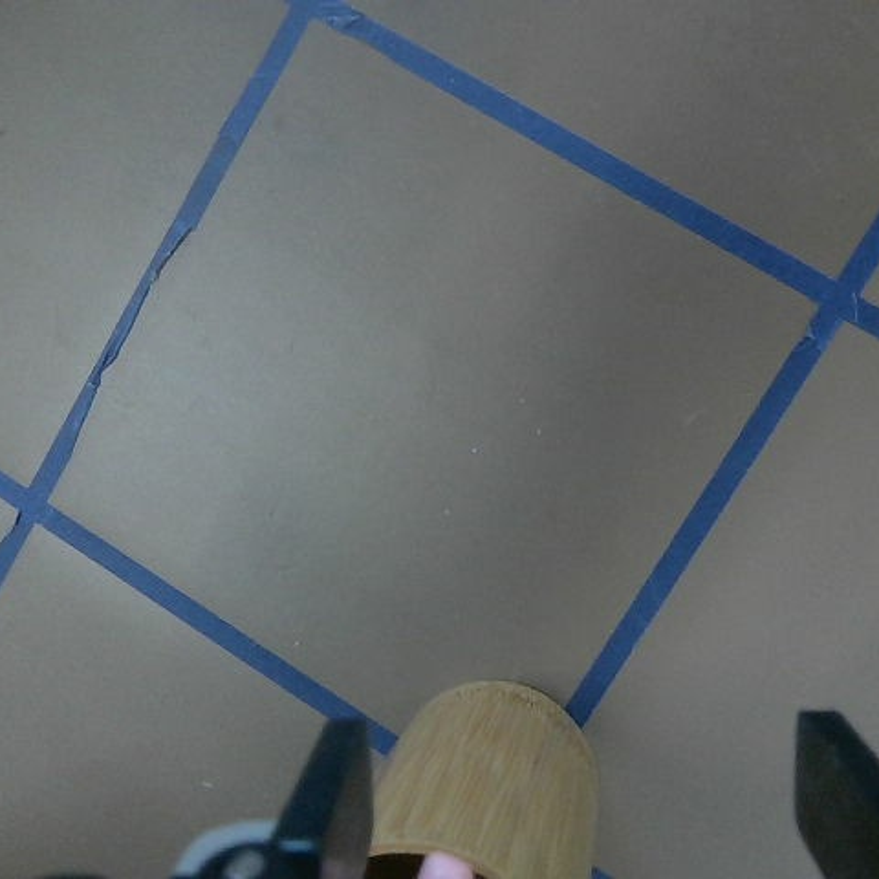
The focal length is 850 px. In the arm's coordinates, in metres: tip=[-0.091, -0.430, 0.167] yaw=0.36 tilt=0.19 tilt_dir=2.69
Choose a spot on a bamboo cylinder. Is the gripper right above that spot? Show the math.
Bamboo cylinder: at (489, 779)
Going straight down, the gripper lands at: (608, 598)
Error right in the image ~ -0.033 m
Error up in the image ~ -0.040 m
Image right, in the arm's axes = (cos(yaw), sin(yaw)) = (cos(0.36), sin(0.36)) = (0.936, 0.352)
Image up, in the arm's axes = (-sin(yaw), cos(yaw)) = (-0.352, 0.936)
Move = error right * image right + error up * image up = -0.033 * (0.936, 0.352) + (-0.040) * (-0.352, 0.936) = (-0.017, -0.049) m
Goal = tip + move = (-0.091, -0.430) + (-0.017, -0.049) = (-0.108, -0.479) m
Length of the move = sqrt((-0.017)**2 + (-0.049)**2) = 0.052 m
Lined up (within 0.02 m)? 0.052 >= 0.02, so no
